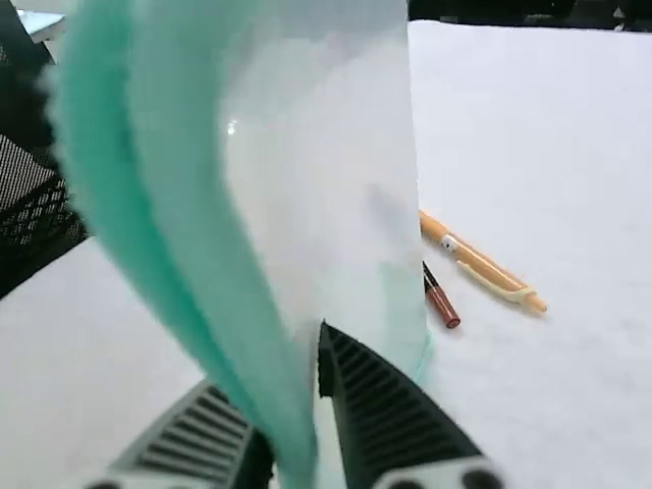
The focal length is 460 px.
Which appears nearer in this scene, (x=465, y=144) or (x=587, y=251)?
(x=587, y=251)

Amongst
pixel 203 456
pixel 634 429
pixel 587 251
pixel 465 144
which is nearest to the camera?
pixel 203 456

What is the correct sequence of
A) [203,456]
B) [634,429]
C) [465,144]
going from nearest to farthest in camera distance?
[203,456] → [634,429] → [465,144]

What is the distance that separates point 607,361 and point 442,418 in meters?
0.174

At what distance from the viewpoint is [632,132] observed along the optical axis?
35.7cm

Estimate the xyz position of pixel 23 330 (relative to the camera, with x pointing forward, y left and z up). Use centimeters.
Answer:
(32.9, 21.6, -6.1)

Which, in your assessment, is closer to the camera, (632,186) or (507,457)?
(507,457)

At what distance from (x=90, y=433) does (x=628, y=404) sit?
0.271m

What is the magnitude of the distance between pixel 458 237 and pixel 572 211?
76 millimetres

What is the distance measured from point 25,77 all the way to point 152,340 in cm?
42.2

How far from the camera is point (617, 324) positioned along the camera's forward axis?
0.237 metres

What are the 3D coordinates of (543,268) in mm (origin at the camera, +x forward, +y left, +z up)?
(271, -127, -14)

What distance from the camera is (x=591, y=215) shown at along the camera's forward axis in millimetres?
294

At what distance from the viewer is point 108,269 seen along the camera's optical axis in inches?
14.14

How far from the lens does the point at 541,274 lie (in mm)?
269

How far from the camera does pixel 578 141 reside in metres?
0.362

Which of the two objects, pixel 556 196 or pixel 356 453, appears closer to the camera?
pixel 356 453

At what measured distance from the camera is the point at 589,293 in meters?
0.253

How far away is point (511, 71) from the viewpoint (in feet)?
1.571

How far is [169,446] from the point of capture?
0.084 meters

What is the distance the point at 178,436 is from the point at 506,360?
0.192 metres

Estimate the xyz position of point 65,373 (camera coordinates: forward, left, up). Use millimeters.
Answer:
(290, 164, -81)

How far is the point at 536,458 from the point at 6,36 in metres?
0.608
